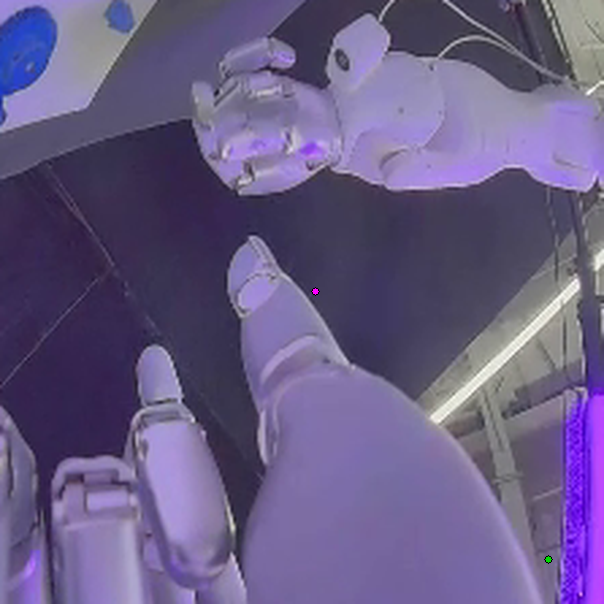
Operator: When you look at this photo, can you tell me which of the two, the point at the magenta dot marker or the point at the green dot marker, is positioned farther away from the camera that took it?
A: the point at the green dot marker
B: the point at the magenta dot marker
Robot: A
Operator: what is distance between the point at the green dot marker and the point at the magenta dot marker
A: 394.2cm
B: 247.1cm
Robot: B
